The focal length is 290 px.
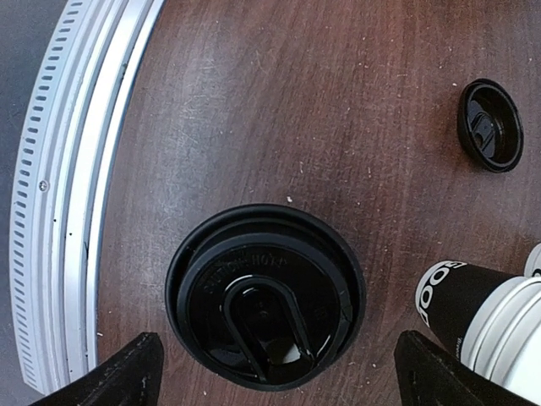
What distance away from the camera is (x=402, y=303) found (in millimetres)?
232

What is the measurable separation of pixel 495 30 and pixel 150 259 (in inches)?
17.15

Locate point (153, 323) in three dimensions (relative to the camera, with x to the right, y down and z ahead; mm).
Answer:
(-110, 111, 229)

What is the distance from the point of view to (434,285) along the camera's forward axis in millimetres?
205

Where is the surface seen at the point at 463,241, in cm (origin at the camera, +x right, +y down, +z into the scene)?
(18.0, 3.9, 23.1)

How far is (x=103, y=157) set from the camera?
22.0 cm

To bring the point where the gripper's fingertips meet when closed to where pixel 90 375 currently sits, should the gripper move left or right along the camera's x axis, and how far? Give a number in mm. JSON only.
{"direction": "left", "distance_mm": 54}

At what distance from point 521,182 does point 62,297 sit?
0.495 m

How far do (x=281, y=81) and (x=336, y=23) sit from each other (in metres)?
0.079

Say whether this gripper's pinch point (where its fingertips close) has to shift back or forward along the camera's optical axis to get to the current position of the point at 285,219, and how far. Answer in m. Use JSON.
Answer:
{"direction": "forward", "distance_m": 0.021}

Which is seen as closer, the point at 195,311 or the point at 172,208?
the point at 195,311

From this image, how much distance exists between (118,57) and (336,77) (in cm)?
19.6

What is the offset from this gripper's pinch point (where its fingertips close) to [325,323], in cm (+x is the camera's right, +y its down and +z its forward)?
(1.9, -0.5, 1.5)

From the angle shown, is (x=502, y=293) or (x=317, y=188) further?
(x=317, y=188)

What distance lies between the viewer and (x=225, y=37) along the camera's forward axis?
217 mm

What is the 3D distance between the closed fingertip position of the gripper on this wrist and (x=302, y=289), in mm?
27

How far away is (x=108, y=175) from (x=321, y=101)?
0.192 metres

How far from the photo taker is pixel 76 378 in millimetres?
230

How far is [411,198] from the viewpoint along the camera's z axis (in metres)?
0.227

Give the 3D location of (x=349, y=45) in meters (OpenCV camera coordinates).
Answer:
(0.065, -0.136, 0.219)

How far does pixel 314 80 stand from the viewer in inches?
8.69

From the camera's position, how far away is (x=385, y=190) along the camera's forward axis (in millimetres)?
227

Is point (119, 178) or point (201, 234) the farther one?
point (119, 178)

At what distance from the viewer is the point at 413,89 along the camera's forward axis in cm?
22.2

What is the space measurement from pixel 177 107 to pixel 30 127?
171mm
